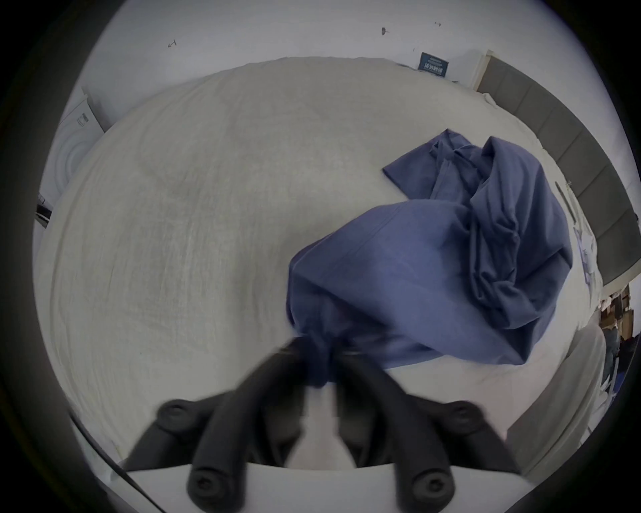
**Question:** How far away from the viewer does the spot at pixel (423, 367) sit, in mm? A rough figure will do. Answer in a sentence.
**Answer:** It's about 121 millimeters away.

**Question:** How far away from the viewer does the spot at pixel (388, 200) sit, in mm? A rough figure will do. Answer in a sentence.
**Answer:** It's about 155 millimeters away.

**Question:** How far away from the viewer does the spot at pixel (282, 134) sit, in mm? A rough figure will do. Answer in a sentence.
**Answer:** It's about 187 millimeters away.

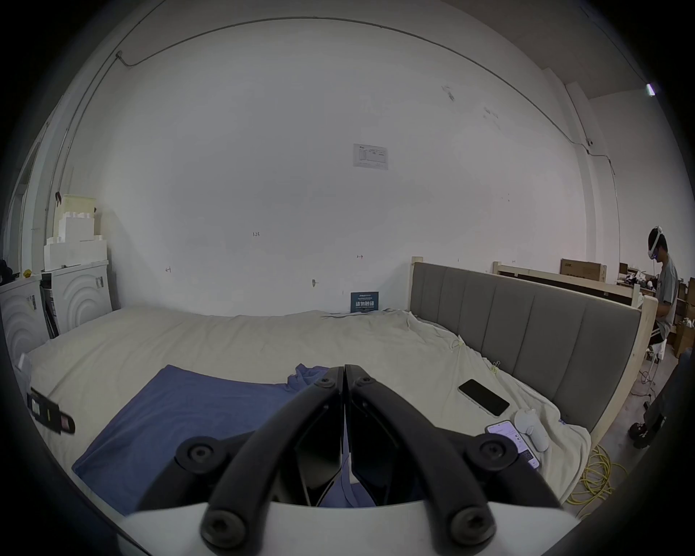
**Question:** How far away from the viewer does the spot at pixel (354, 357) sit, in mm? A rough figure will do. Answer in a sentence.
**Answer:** It's about 667 millimeters away.

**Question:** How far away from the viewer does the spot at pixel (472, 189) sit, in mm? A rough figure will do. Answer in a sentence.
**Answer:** It's about 1288 millimeters away.

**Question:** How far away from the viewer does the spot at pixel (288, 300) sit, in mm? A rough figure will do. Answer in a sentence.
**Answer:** It's about 1169 millimeters away.

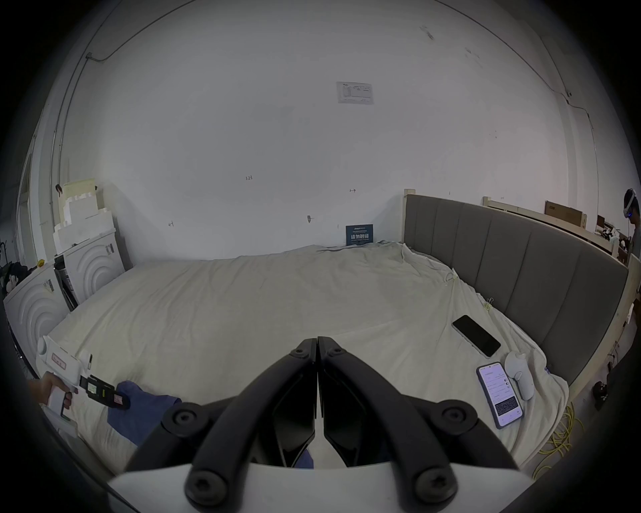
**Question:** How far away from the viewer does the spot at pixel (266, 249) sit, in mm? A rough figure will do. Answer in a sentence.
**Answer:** It's about 1164 millimeters away.

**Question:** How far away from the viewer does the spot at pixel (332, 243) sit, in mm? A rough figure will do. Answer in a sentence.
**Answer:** It's about 1183 millimeters away.

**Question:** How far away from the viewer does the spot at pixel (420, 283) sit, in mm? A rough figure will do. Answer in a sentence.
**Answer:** It's about 619 millimeters away.

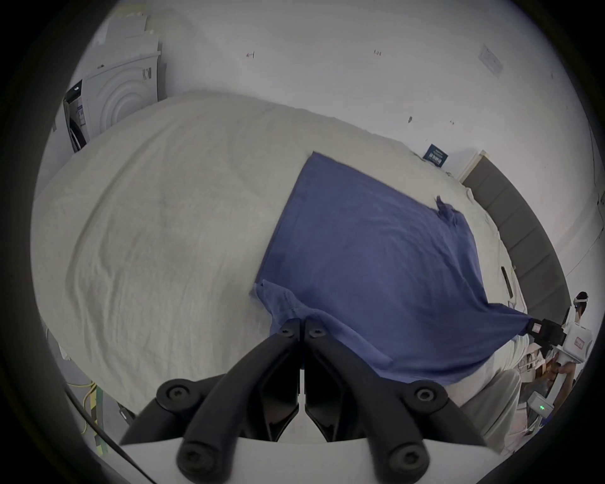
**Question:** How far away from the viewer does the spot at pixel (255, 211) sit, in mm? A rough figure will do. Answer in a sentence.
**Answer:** It's about 277 millimeters away.

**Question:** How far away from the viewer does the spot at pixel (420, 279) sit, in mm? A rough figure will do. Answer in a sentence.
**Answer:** It's about 291 millimeters away.

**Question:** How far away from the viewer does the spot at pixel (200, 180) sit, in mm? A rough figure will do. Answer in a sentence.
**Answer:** It's about 284 millimeters away.

